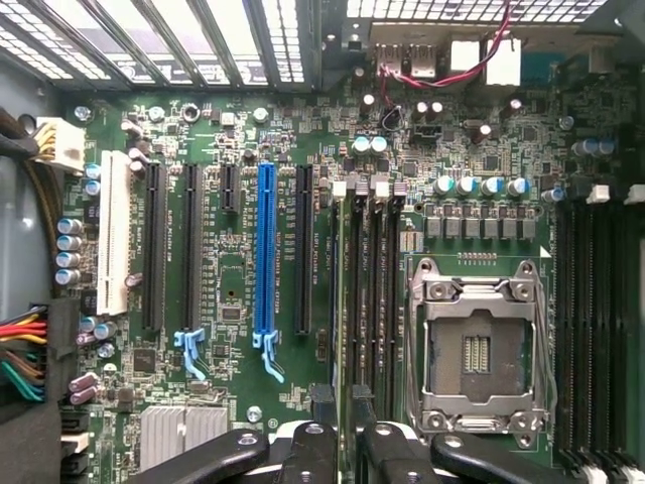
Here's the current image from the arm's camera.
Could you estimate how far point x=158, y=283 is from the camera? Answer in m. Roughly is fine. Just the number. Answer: 0.21
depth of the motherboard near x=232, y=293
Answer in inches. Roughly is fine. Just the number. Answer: 9
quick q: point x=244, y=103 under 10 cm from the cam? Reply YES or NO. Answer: NO
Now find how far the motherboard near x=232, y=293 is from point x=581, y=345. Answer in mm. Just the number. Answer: 194
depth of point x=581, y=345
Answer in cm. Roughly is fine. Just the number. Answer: 22
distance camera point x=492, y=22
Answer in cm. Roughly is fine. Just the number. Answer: 19
